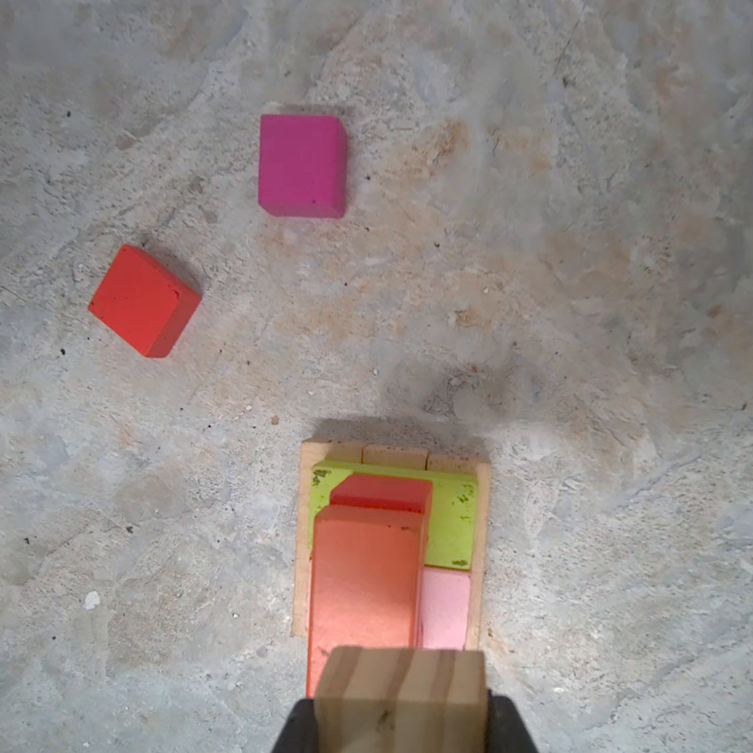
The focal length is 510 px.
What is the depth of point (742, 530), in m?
0.199
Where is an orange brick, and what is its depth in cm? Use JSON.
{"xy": [366, 584], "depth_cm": 13.9}
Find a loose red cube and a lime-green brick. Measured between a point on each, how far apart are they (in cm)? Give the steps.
Loose red cube: at (144, 302), depth ≈ 20.2 cm
Lime-green brick: at (449, 520), depth ≈ 18.1 cm
Offset in the image plane ≈ 14.1 cm
Depth offset = 20.2 - 18.1 = 2.1 cm
Straight-line distance = sqrt(offset in the image plane^2 + depth offset^2) = sqrt(14.1^2 + 2.1^2) = 14.3 cm
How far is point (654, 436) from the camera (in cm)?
20.0
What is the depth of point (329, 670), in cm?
9.3
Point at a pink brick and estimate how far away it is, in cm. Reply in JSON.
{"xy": [445, 608], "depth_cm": 18.4}
